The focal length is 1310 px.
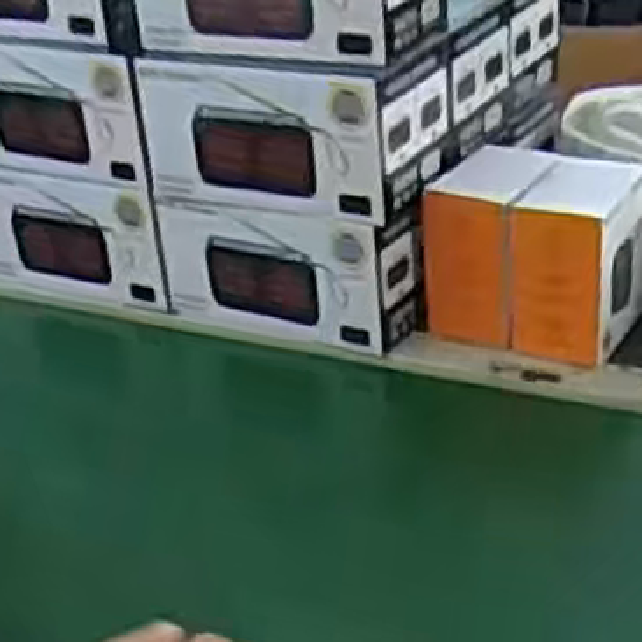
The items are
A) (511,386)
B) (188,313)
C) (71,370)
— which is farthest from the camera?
(71,370)

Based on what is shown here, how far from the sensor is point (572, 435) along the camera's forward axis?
3.101 feet

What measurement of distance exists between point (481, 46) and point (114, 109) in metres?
0.26

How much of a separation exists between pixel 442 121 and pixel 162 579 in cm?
45.9

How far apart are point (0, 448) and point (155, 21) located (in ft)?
1.42

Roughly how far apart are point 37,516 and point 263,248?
376mm

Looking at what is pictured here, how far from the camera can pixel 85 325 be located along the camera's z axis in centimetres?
106.4

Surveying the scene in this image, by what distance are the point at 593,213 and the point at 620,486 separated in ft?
0.71

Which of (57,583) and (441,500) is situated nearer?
(441,500)

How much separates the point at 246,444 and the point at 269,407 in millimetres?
45

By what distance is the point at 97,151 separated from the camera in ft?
3.17

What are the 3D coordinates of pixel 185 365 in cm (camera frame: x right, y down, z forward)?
(-10.8, 3.6, 103.6)

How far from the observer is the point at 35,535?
115.0 cm

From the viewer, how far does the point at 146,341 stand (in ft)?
3.44

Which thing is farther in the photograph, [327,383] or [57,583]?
[57,583]

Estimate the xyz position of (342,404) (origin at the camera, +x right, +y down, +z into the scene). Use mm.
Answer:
(16, 60, 940)

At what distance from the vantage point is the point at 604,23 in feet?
6.07

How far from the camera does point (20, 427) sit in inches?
44.65

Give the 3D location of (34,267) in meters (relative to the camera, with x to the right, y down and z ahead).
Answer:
(-0.231, -0.043, 1.056)

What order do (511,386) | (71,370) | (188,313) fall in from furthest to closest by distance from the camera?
(71,370) → (188,313) → (511,386)

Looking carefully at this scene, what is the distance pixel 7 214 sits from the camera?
1049 millimetres

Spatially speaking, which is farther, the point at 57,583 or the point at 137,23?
the point at 57,583

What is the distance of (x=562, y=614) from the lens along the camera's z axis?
961 millimetres
